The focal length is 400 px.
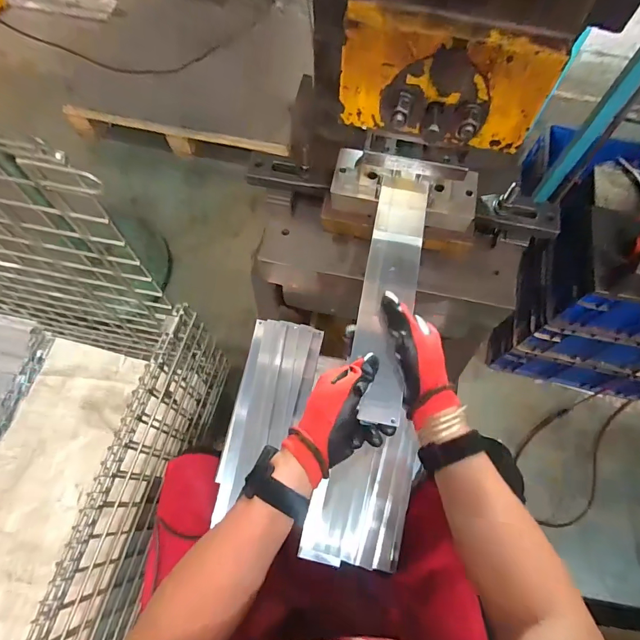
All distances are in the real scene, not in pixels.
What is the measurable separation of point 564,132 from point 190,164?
1148mm

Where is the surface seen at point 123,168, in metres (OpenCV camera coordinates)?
(-0.655, -0.496, 1.421)

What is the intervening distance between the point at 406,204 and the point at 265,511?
39.4 centimetres

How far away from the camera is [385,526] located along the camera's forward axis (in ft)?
1.70

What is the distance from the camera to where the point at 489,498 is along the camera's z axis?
0.35 metres

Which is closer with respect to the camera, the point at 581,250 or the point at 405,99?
the point at 405,99

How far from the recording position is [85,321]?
0.95 m

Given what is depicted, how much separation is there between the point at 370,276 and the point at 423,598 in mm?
394

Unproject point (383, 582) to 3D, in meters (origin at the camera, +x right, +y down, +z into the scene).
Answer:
(0.082, 0.341, 0.483)

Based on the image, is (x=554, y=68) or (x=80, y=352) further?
(x=80, y=352)

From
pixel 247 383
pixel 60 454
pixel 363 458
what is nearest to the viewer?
pixel 363 458

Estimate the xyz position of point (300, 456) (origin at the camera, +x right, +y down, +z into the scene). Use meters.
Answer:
(-0.018, 0.128, 0.362)

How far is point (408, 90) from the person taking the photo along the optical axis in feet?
1.15

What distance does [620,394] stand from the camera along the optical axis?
1.16 metres

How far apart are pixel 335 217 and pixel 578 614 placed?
47.8 cm

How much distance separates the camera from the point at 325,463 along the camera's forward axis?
369 millimetres

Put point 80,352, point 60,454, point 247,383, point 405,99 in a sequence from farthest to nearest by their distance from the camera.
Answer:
point 80,352
point 60,454
point 247,383
point 405,99

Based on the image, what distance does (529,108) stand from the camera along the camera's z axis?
0.34 meters

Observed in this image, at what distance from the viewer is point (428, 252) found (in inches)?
22.48

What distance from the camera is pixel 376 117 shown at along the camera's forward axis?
1.248 feet

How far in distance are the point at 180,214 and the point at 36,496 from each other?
3.012 ft

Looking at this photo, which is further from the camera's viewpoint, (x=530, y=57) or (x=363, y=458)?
(x=363, y=458)

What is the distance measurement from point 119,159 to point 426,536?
4.815 ft
